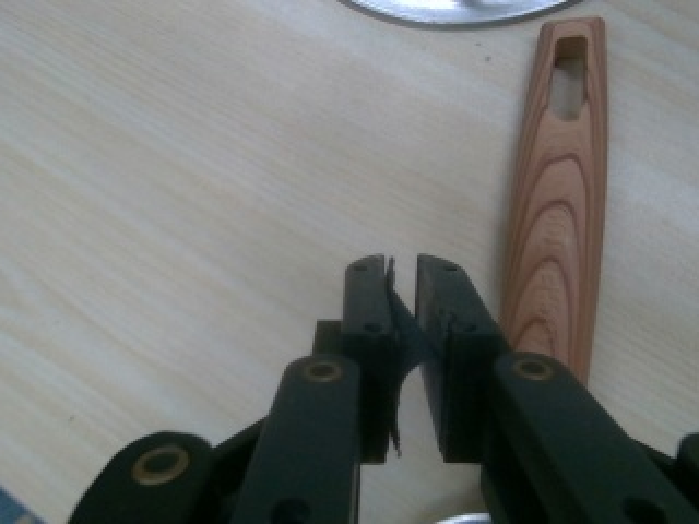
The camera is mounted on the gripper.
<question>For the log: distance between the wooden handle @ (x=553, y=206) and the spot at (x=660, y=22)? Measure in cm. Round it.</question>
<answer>It's about 6 centimetres.</answer>
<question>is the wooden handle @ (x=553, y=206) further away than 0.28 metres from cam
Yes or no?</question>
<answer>No</answer>
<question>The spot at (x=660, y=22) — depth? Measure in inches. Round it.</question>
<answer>Its depth is about 5 inches.</answer>
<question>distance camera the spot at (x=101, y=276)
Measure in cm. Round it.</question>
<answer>17 centimetres or so.</answer>
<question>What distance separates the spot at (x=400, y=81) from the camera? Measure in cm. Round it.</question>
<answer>Somewhere near 14 centimetres.</answer>
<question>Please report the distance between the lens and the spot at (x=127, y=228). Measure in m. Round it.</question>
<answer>The spot at (x=127, y=228) sits about 0.16 metres away.</answer>
